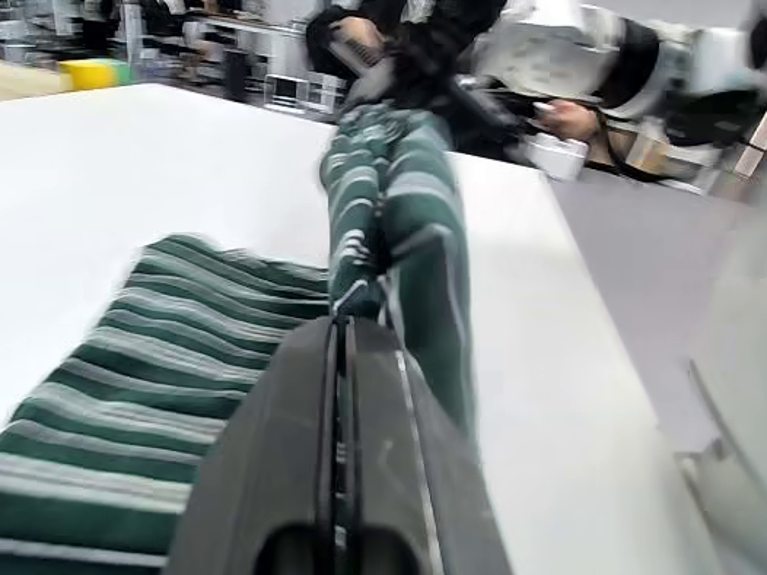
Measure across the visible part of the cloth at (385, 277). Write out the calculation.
Physical span ~ 3.4 cm
Edge pixels: (330, 282), (467, 271)
Span in pixels = sqrt((467 - 330)**2 + (282 - 271)**2) = 137 px
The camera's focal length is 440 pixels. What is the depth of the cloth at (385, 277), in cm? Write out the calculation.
Depth = focal length * physical span / span in pixels = 440 * 3.4 / 137 = 10.9 cm
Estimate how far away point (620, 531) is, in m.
0.178
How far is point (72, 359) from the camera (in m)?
0.184
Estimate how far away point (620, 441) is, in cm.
22.4
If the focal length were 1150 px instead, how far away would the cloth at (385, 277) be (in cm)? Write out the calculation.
Depth = focal length * physical span / span in pixels = 1150 * 3.4 / 137 = 28.5 cm
